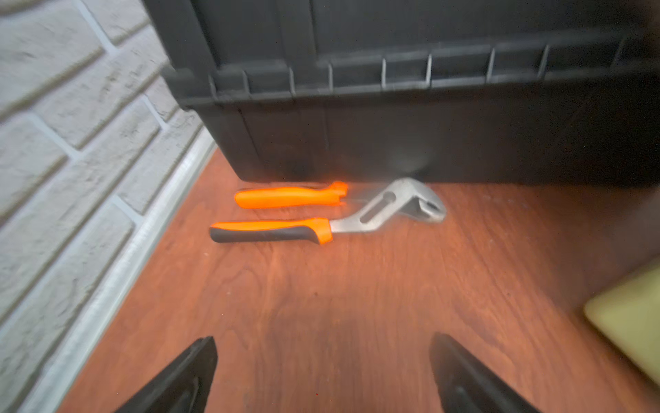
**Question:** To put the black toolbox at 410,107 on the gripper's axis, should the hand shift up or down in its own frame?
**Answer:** up

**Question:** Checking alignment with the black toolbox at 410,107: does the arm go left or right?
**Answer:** right

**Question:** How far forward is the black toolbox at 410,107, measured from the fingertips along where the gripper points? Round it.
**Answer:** about 0.11 m

